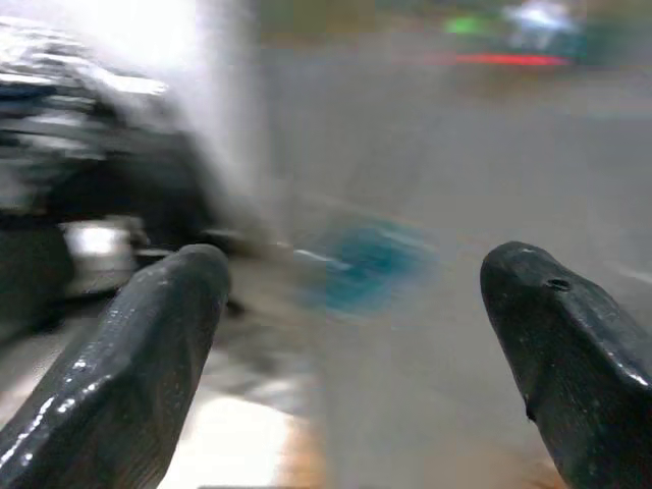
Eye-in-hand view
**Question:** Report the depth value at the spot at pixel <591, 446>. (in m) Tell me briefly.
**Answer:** About 0.064 m.

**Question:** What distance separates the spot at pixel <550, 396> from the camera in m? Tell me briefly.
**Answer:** 0.073 m or so.

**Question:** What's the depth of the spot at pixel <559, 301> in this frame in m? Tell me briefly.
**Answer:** 0.070 m from the camera.

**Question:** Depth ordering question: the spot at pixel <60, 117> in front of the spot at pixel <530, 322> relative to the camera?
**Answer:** No

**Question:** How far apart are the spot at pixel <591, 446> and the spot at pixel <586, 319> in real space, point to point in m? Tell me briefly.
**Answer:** Somewhere around 0.020 m.

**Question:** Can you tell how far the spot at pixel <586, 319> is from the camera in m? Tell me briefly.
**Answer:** Looks like 0.065 m.

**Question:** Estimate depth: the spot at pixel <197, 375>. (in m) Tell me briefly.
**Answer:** 0.082 m, roughly.

